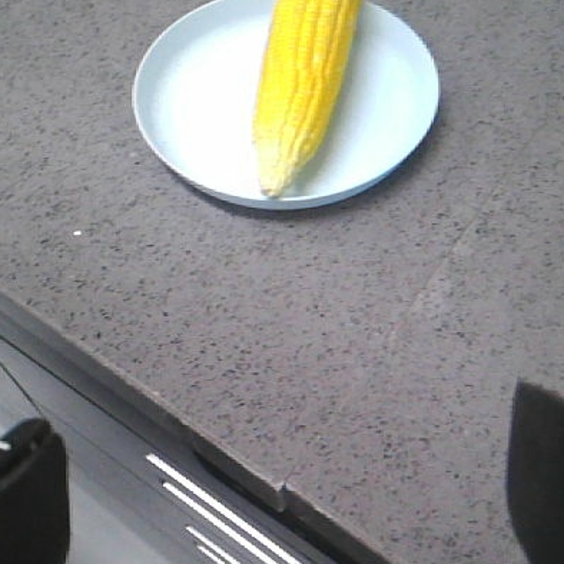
- How much more must the gripper move forward for its fingers to be level with the plate near (195, 80), in metres? Digits only.
= 0.371
- does the corn near (317, 9) fall within 0.8 meters of gripper tips
Write 1 for yes and 0 for no.
= 1
- How far must I translate sideways so my jaws align with the plate near (195, 80), in metres? Digits only. Positive means left.
= 0.060
- Compute the up-down displacement of the plate near (195, 80) from the gripper's pointing axis in the tool frame. Report lengths in metres. Digits only. Use signs: + is up.
= 0.026
